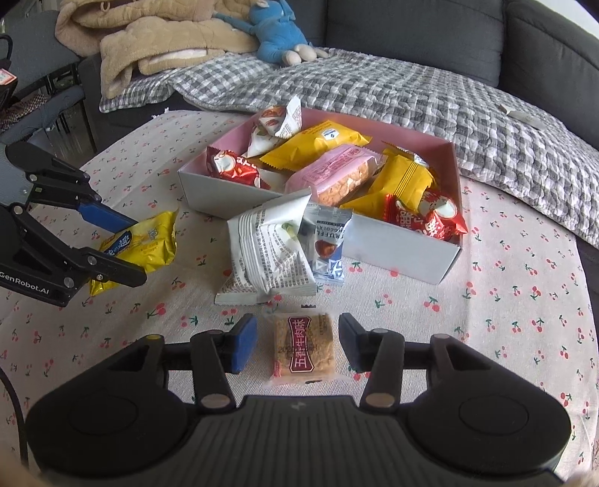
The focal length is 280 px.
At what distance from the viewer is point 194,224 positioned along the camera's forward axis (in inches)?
10.54

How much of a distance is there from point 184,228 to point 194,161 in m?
0.068

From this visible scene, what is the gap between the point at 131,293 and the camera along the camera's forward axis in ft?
0.693

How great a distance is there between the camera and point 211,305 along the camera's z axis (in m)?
0.197

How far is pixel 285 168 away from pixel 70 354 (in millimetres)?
277

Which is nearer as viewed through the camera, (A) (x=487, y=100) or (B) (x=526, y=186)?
(B) (x=526, y=186)

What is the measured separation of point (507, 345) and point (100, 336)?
32.9 centimetres

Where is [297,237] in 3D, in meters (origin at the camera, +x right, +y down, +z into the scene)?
(0.000, -0.012, 0.200)

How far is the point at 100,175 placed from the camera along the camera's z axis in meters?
0.349

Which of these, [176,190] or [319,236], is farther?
[176,190]

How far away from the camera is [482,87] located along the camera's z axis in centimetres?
49.7

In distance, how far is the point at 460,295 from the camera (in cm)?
20.0

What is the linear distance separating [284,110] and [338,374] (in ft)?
0.920

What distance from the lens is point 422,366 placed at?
0.080 meters

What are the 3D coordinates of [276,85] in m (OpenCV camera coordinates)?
(-0.036, -0.296, 0.425)

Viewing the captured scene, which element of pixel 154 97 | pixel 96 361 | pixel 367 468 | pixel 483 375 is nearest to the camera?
pixel 367 468

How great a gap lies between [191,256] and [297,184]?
11.0cm

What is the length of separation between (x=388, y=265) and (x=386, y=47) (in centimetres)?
76.3

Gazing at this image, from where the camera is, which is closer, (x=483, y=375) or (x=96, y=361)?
(x=483, y=375)

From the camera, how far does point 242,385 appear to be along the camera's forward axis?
15.9cm

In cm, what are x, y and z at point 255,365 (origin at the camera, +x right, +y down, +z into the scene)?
(-2.7, 7.1, 16.8)

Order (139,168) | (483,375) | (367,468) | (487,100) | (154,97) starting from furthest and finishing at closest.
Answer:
(154,97) > (487,100) > (139,168) > (483,375) > (367,468)

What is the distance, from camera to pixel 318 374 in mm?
129
